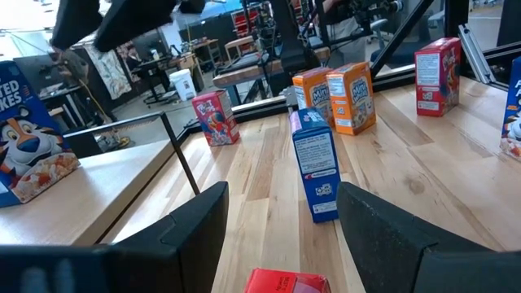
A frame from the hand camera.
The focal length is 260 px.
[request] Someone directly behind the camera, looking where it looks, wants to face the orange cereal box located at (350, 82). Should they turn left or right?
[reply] Right.
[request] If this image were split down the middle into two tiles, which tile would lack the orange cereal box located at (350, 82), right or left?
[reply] Left.
